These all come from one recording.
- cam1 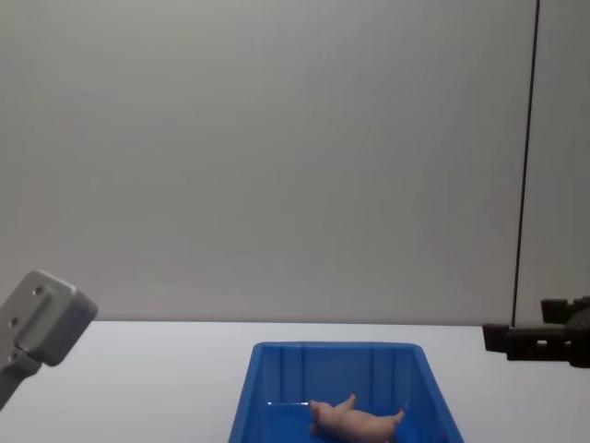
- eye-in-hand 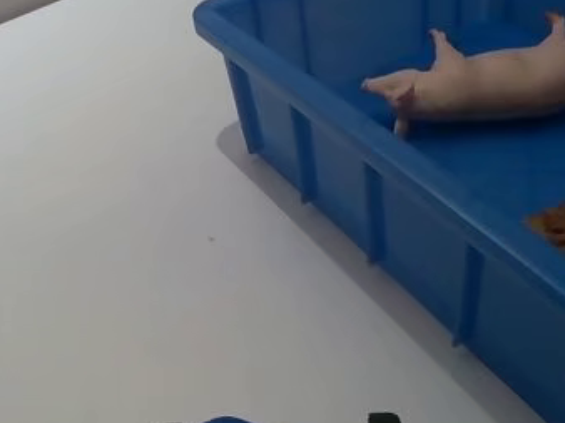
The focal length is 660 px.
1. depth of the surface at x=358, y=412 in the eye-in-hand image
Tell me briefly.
It's about 217 mm away.
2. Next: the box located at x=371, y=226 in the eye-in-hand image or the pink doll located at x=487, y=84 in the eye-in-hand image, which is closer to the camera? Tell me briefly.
the box
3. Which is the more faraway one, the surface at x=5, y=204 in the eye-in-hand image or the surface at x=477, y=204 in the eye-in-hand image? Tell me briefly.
The surface at x=5, y=204 in the eye-in-hand image, I'd say.
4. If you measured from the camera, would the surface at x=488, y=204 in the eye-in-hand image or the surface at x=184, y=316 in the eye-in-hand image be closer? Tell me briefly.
The surface at x=488, y=204 in the eye-in-hand image, it seems.
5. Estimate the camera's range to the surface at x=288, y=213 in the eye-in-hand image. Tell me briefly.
The camera is 287 mm from the surface at x=288, y=213 in the eye-in-hand image.
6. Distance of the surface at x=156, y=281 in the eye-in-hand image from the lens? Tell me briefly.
That's 268 mm.
